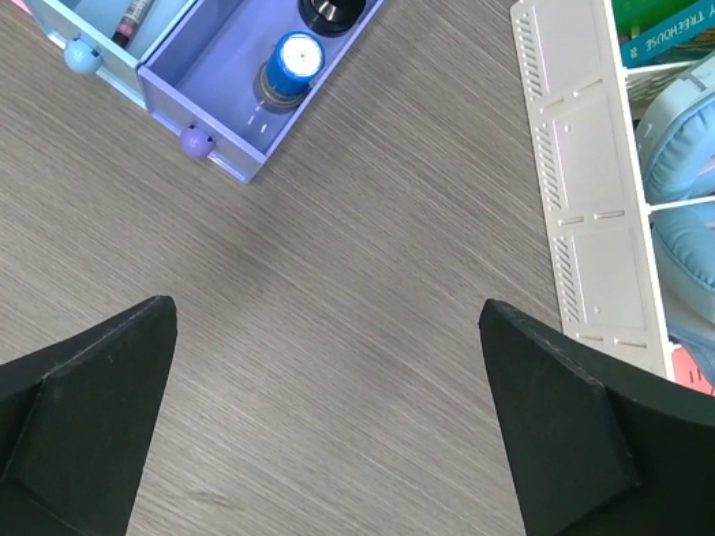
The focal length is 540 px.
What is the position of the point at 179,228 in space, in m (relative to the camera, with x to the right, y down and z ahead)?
(-0.110, -0.024, 0.324)

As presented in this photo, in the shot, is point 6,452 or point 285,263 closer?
point 6,452

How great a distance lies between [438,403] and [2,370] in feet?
1.02

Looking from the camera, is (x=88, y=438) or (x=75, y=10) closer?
(x=88, y=438)

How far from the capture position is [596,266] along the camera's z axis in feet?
1.15

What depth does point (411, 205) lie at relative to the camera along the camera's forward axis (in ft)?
1.20

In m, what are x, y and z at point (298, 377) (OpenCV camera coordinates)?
(-0.038, 0.069, 0.343)

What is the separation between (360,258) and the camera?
355 mm

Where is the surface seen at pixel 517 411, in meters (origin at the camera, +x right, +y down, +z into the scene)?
(0.036, 0.032, 0.122)

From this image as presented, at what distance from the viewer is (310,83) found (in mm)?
277

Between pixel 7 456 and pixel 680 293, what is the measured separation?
0.36 meters

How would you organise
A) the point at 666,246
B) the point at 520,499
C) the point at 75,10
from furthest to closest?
the point at 666,246, the point at 75,10, the point at 520,499

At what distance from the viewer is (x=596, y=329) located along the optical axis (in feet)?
1.19

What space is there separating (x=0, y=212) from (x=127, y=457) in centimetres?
25.0

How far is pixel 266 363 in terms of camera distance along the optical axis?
1.107ft

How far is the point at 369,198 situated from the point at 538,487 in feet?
0.87

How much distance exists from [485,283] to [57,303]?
0.28 m

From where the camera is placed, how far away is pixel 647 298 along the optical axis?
315 millimetres

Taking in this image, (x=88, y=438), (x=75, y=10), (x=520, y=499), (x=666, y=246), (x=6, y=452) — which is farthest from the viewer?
(x=666, y=246)

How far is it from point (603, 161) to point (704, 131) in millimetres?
54

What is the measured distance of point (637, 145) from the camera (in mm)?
341

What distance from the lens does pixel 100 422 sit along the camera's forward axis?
0.10 meters
